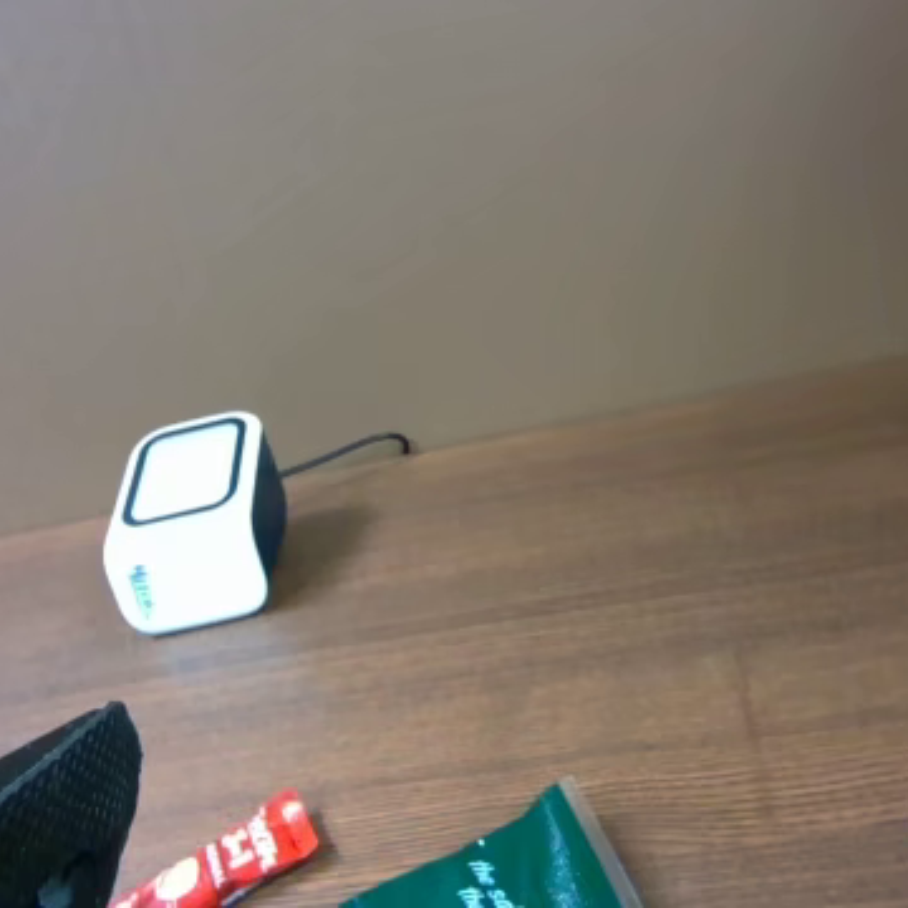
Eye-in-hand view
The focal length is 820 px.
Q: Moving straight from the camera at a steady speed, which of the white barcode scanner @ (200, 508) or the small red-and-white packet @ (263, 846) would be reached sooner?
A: the small red-and-white packet
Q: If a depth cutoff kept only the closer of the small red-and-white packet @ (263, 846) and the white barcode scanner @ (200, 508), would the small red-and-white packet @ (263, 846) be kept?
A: yes
